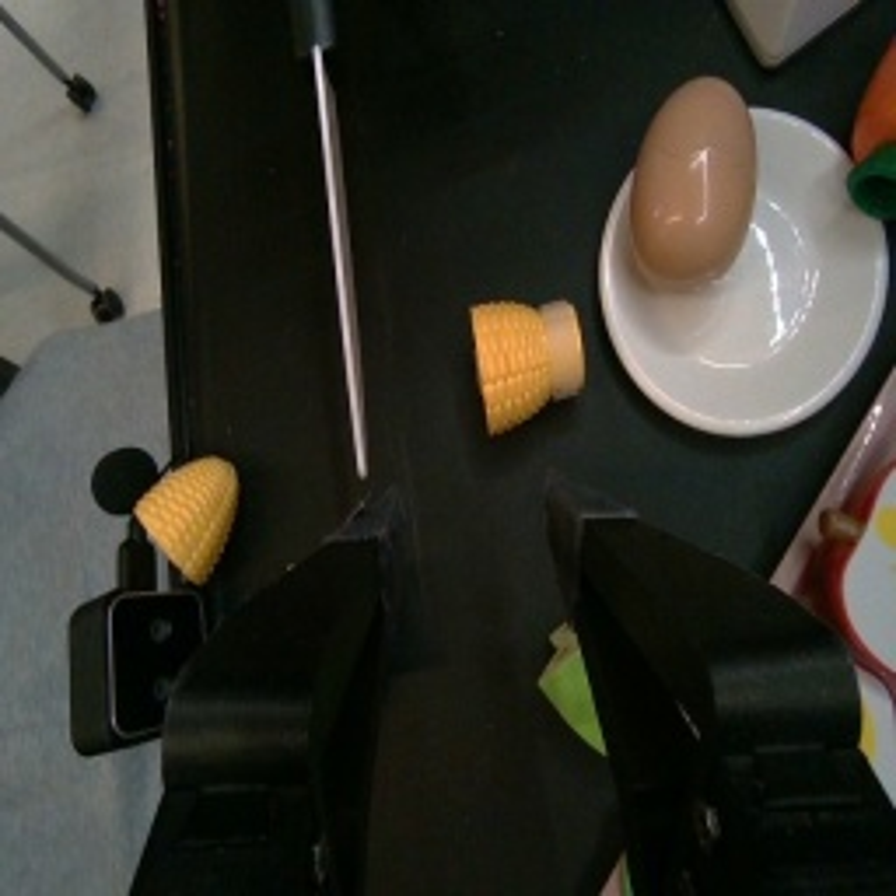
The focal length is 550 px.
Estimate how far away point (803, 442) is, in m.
0.204
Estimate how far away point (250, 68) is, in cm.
31.2
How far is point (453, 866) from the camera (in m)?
0.219
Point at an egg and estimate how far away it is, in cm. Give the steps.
Location: (694, 169)
Opposite edges: (631, 183), (754, 183)
Size in pixels = 754 - 631 = 123 px
Real size: about 4.2 cm
Depth = focal length * real size / size in pixels = 550 * 4.2 / 123 = 18.8 cm
